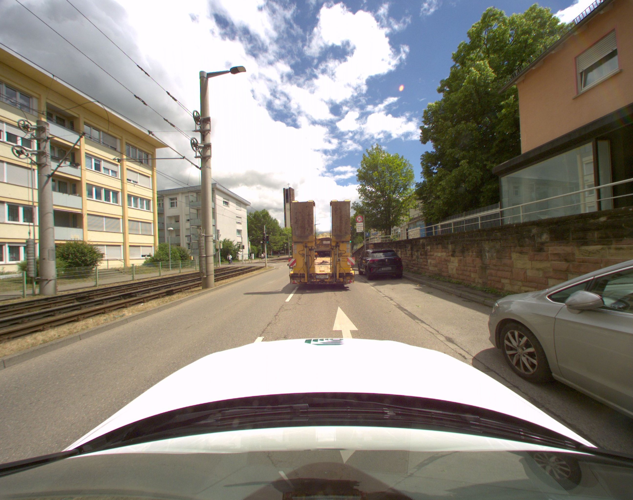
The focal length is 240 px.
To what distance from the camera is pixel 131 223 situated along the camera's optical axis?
24.7 metres

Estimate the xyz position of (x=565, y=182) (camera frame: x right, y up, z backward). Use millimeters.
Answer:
(7912, 2109, -7655)

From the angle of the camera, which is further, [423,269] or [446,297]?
[423,269]

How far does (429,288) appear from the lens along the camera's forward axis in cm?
864

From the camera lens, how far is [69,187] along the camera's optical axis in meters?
19.9

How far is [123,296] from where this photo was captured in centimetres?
964

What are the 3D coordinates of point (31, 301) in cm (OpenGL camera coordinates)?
(-1112, -200, -909)

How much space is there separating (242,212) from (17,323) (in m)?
46.5

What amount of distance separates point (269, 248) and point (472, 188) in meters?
55.0

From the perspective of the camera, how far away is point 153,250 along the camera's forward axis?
2714 cm

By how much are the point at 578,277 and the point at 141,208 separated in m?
33.1

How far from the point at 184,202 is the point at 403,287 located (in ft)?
153

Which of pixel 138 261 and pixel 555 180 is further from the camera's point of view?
pixel 138 261

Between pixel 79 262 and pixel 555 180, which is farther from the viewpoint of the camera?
pixel 79 262

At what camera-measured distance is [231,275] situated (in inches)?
667

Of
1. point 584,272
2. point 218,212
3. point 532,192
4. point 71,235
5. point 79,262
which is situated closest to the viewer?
point 584,272

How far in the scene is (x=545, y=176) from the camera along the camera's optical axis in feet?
27.4

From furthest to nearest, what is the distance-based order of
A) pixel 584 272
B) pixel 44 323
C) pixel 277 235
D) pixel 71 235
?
pixel 277 235
pixel 71 235
pixel 44 323
pixel 584 272

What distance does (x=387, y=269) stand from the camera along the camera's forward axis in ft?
38.1

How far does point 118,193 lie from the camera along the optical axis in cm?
2339

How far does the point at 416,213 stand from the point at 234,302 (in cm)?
2772

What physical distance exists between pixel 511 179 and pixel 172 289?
1598cm

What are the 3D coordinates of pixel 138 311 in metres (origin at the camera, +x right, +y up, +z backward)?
(-4.97, -1.68, -6.43)
